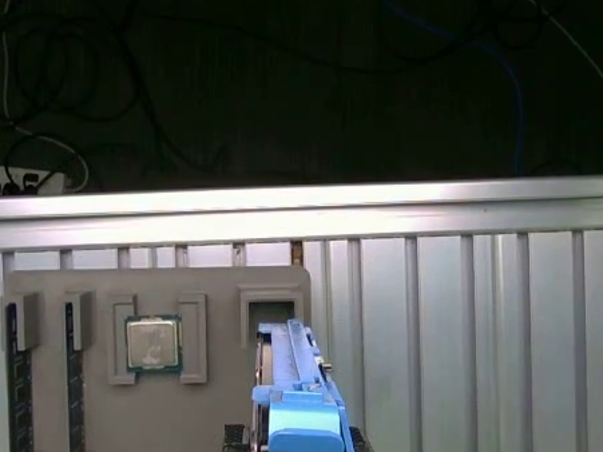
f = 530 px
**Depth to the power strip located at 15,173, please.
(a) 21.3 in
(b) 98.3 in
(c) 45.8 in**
c

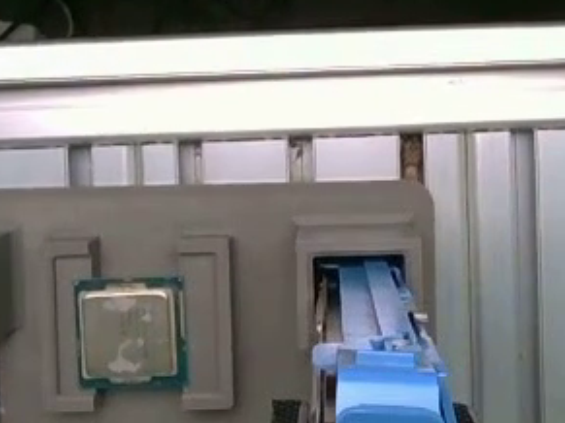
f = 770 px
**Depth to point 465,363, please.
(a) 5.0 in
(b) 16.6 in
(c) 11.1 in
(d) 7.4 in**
c

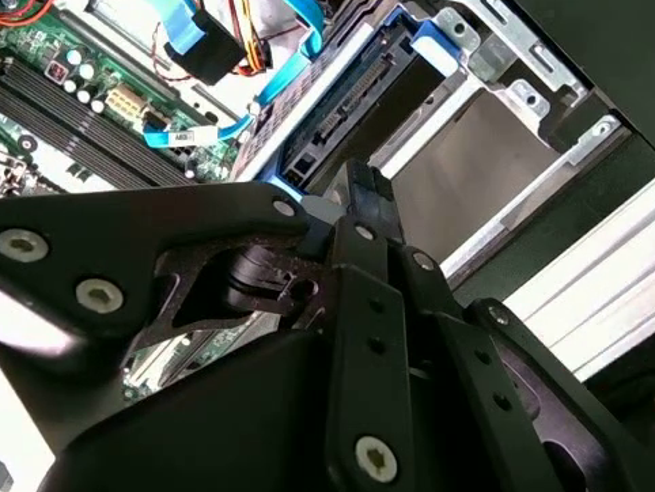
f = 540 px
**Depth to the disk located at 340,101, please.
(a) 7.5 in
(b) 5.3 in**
a

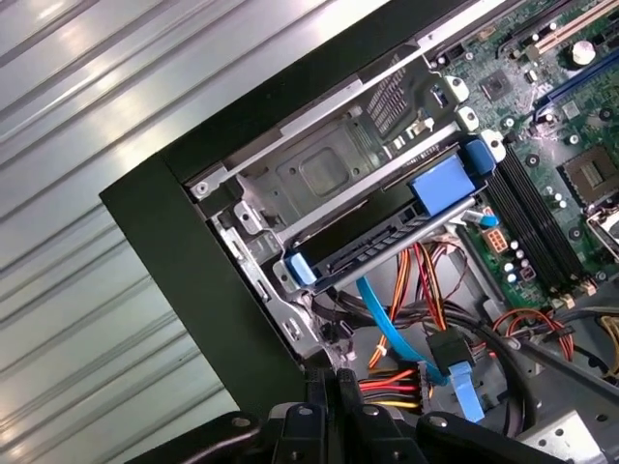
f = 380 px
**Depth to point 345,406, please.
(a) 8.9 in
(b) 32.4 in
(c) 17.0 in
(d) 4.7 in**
d

